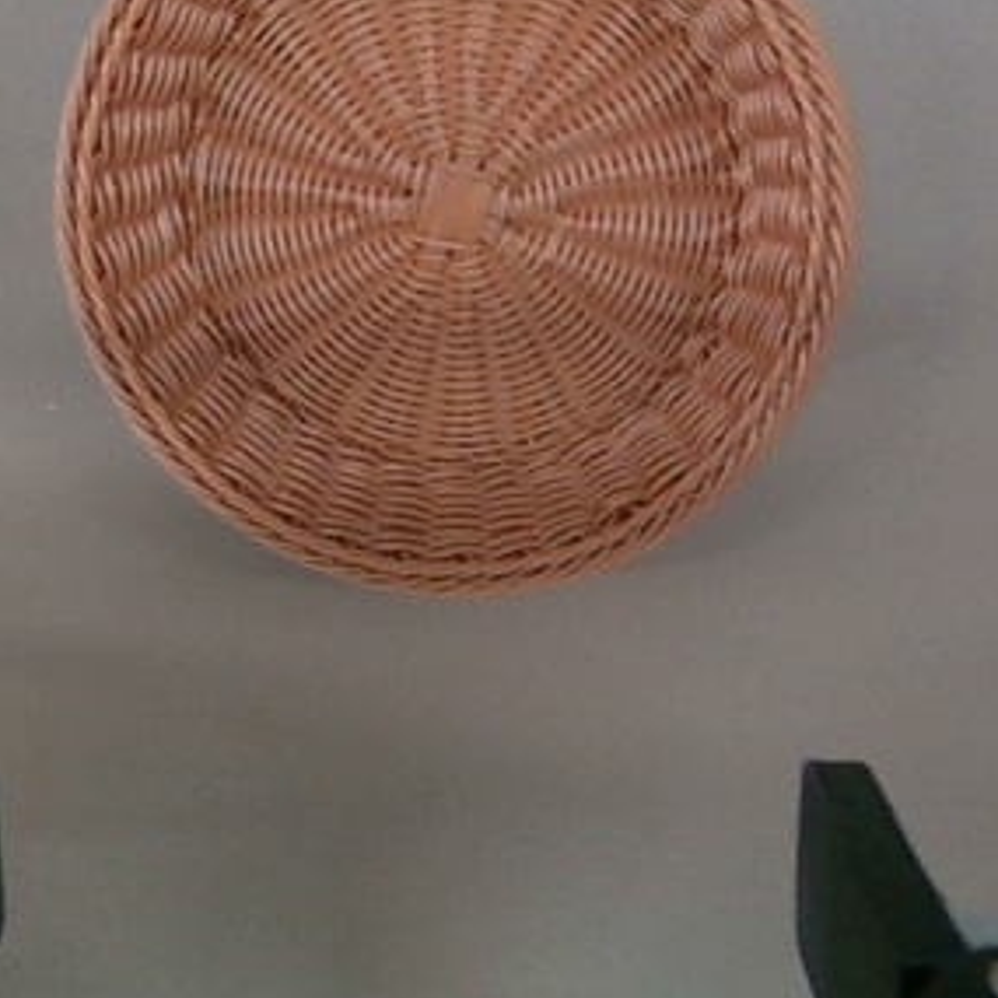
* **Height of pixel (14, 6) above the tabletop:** 0 mm
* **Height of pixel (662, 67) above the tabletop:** 17 mm
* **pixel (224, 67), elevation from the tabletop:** 17 mm
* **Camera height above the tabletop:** 552 mm
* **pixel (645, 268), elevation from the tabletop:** 16 mm
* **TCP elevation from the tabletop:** 404 mm
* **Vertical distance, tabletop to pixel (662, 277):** 16 mm
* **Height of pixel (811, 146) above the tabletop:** 58 mm
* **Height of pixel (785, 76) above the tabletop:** 55 mm
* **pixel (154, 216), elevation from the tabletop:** 26 mm
